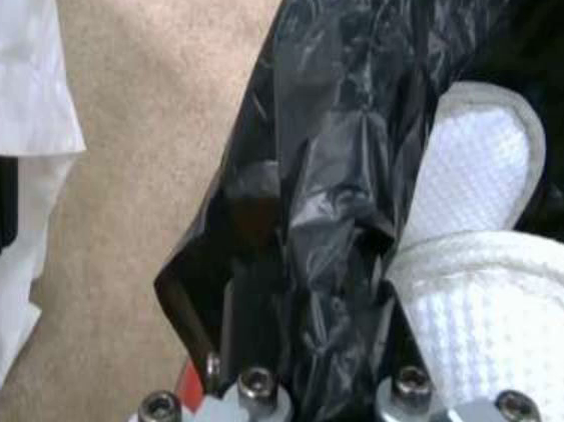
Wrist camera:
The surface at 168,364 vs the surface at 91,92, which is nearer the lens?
The surface at 168,364 is closer to the camera.

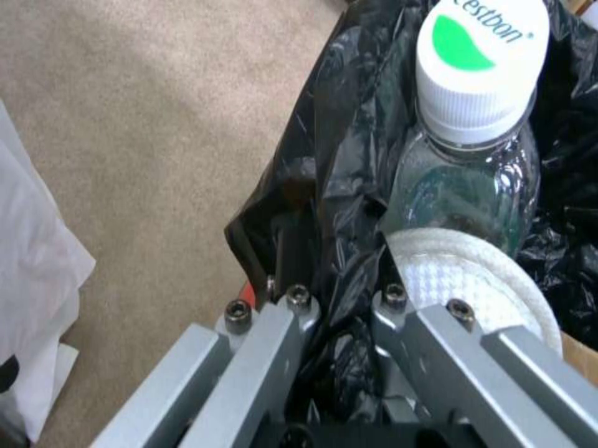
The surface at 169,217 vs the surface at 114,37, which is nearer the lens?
The surface at 169,217 is closer to the camera.

